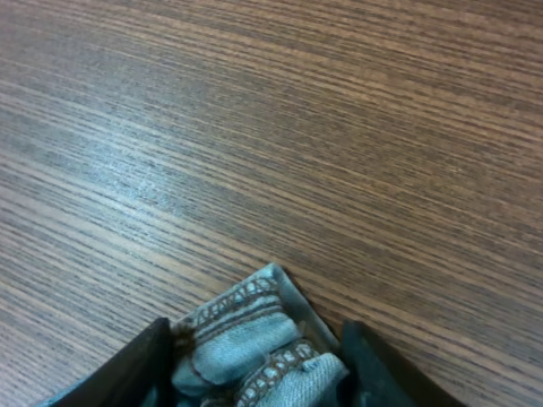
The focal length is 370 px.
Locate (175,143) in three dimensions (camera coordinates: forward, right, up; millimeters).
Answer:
(124, -33, 21)

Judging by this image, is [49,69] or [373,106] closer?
[373,106]

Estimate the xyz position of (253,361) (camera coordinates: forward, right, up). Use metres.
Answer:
(0.095, -0.005, -0.041)

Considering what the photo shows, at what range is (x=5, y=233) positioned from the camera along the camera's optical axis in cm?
12.8

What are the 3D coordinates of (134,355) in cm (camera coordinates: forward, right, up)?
(7.1, -2.7, -3.0)

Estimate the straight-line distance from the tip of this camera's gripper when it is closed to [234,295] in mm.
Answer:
16

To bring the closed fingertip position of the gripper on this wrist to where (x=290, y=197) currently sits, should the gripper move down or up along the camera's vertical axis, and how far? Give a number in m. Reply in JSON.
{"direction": "up", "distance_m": 0.036}

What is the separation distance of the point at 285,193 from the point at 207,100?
43 mm

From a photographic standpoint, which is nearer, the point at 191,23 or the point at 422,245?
the point at 422,245

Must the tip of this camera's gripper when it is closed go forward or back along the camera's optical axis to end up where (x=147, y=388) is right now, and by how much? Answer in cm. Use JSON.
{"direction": "back", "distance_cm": 2.1}

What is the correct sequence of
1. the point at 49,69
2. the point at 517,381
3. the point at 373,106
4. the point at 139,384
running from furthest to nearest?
1. the point at 49,69
2. the point at 373,106
3. the point at 517,381
4. the point at 139,384

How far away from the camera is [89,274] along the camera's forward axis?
119mm

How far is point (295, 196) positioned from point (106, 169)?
0.219 ft

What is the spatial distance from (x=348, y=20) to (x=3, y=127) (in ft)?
0.437

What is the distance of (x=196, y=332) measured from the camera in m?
0.103

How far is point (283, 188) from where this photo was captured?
4.54 inches

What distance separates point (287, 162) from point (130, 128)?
2.27 inches

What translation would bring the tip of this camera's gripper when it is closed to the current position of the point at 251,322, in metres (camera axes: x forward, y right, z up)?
(0.003, -0.004, 0.003)

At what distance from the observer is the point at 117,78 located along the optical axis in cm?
13.4

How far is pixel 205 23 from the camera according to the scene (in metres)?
0.133

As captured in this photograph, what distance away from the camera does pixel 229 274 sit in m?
0.112

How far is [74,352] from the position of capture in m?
0.115

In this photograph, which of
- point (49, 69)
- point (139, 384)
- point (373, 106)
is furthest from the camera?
point (49, 69)

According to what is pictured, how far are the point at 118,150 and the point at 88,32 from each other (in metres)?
0.053

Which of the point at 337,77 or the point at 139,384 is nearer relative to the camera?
the point at 139,384

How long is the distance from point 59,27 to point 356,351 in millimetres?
158

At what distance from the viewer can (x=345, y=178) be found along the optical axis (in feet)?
0.371
